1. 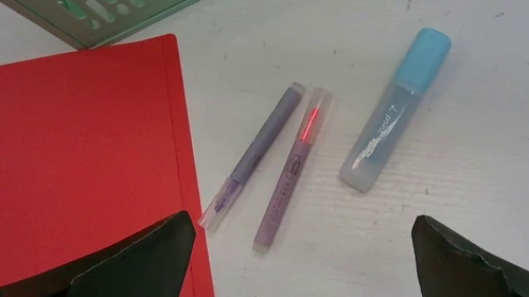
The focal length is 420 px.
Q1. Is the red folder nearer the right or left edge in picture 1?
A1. left

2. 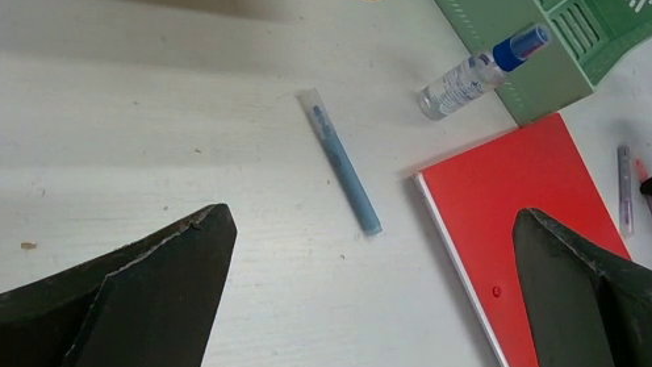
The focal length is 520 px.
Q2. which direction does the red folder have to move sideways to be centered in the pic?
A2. left

